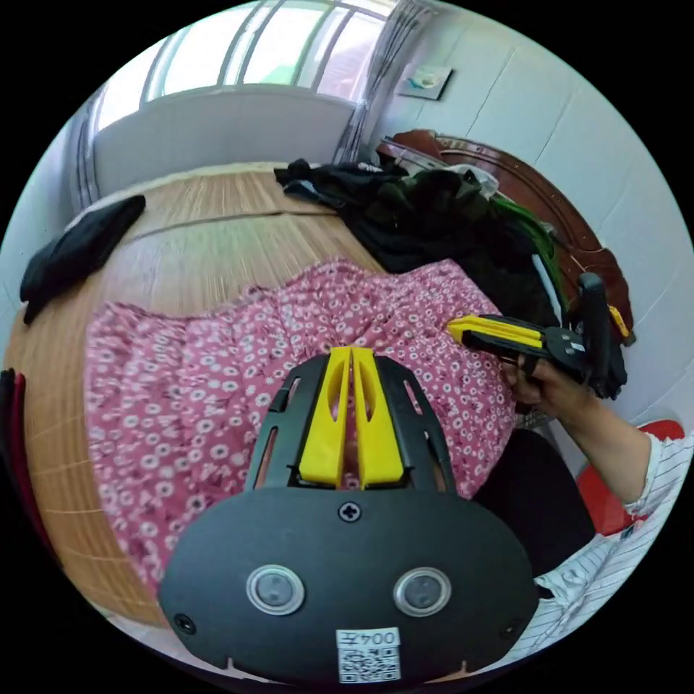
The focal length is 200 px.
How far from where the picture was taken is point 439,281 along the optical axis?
343mm

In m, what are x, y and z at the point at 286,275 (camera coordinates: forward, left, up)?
(0.371, 0.122, 0.153)

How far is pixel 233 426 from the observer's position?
15.3cm

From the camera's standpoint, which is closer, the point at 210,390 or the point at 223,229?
the point at 210,390

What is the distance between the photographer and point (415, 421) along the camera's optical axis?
0.257 feet

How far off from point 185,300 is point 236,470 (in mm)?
302

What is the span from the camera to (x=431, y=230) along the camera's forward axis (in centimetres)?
49.5

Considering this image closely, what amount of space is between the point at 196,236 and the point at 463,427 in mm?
643

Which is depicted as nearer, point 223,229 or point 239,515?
point 239,515

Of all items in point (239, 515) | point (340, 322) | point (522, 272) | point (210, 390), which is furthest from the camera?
point (522, 272)

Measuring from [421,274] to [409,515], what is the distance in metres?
0.390

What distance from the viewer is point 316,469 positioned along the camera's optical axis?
2.44 inches

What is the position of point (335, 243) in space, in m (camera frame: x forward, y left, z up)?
(0.489, 0.036, 0.291)

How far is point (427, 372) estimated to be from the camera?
0.740ft

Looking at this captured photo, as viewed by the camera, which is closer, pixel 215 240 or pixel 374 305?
pixel 374 305

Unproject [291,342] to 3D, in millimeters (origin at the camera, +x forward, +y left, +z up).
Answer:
(202, 58, 12)

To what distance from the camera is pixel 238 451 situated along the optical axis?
14.5 centimetres

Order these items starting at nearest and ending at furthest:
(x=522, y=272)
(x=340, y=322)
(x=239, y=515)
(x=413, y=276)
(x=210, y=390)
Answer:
(x=239, y=515) < (x=210, y=390) < (x=340, y=322) < (x=413, y=276) < (x=522, y=272)

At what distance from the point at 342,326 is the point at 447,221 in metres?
0.501

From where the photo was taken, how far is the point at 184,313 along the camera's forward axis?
26.6cm

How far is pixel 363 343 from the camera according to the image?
0.740ft

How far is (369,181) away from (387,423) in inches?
32.04

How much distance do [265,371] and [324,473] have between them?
14.0cm
